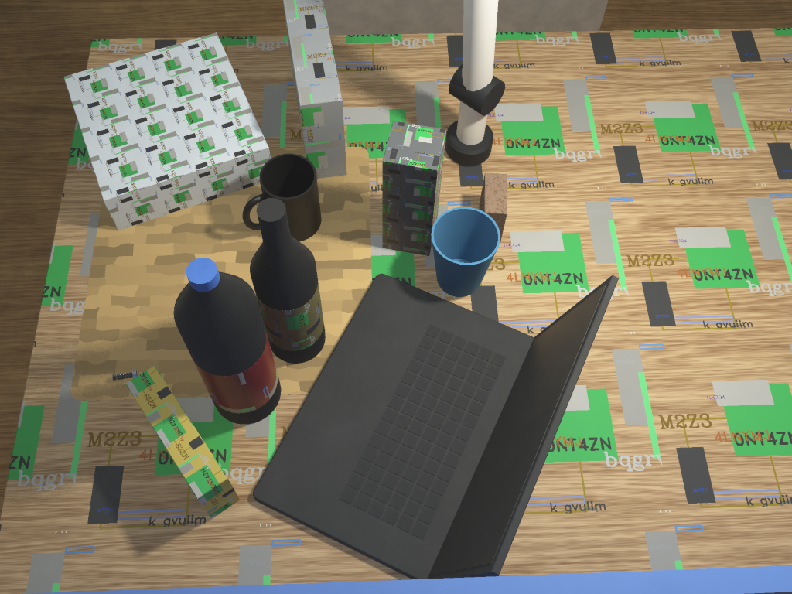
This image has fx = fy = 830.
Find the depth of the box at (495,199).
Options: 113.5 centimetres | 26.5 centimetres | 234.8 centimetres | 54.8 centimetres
113.5 centimetres
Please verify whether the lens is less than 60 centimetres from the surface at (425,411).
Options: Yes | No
No
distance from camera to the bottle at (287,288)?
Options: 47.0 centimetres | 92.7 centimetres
92.7 centimetres
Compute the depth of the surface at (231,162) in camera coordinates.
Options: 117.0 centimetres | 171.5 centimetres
117.0 centimetres
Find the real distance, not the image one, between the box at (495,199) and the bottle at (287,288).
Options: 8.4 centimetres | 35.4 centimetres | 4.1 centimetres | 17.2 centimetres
35.4 centimetres
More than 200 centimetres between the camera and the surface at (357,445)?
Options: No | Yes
No
